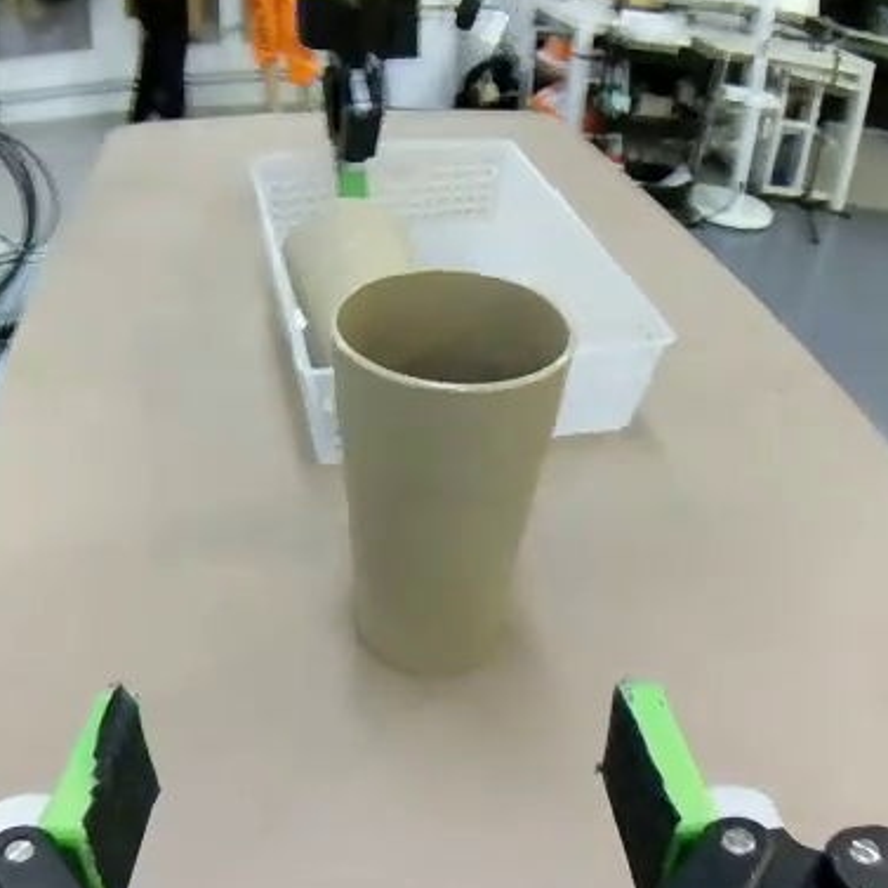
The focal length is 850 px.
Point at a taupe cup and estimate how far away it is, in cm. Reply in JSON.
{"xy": [427, 557], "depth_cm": 31.2}
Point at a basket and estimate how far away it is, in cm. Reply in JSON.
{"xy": [474, 201], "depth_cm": 67.0}
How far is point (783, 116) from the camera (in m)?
2.925
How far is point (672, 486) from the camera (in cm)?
46.8
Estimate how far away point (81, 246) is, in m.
0.713
